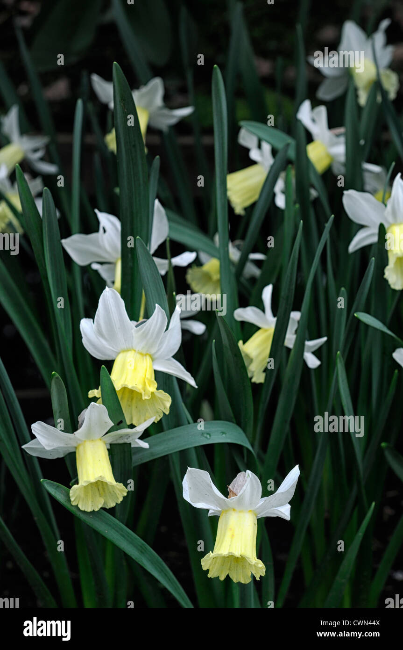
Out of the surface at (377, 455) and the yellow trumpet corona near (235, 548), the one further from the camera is the surface at (377, 455).
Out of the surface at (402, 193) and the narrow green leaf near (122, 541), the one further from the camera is the surface at (402, 193).
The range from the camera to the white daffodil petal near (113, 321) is 45.4 centimeters.
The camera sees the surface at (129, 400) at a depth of 46.6 centimeters.
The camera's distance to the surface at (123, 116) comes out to 49.2 centimeters.
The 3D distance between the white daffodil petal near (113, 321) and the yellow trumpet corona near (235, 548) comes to 11.7 centimeters.
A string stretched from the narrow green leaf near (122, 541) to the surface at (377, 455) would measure 16.8 centimeters.
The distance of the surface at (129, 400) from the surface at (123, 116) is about 14.4 centimeters.
